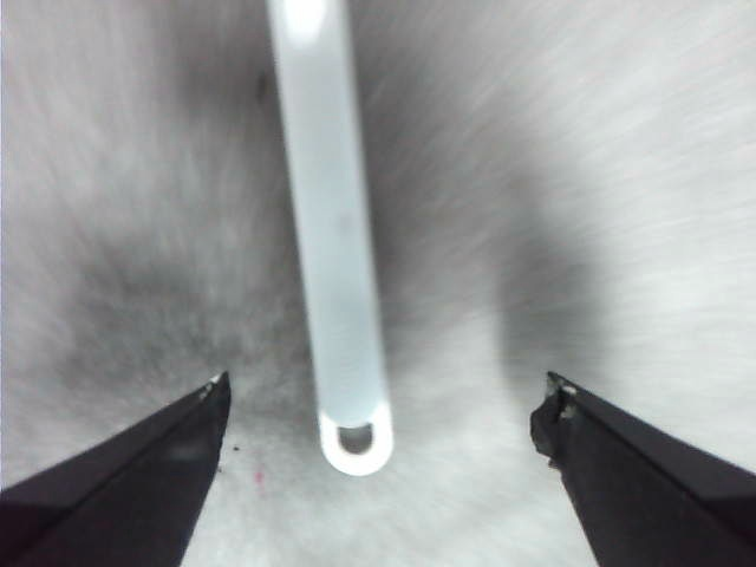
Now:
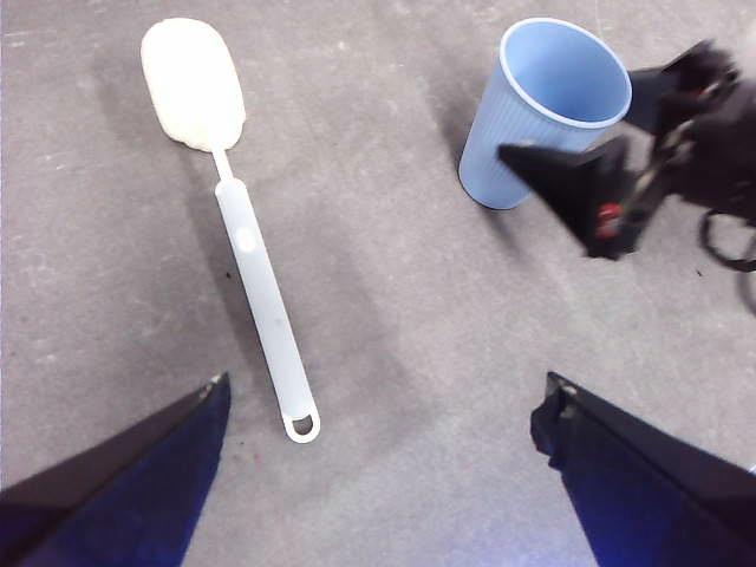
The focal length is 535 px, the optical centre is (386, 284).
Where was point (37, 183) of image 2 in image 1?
out of view
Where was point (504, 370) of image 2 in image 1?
out of view
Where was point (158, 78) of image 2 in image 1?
out of view
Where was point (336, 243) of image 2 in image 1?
[493, 61]
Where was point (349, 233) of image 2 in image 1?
[524, 41]
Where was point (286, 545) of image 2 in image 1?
out of view
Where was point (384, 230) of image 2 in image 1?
[600, 49]
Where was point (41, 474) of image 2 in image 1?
on the gripper
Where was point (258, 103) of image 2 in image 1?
out of view
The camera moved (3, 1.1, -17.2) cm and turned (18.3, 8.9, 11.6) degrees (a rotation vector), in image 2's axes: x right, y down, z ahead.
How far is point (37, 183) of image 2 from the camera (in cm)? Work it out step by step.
Same point in image 1: out of view, so can't triangulate
Estimated depth: about 32.9 cm
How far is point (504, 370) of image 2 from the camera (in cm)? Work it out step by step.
Same point in image 1: out of view, so can't triangulate
Estimated depth: about 34.3 cm
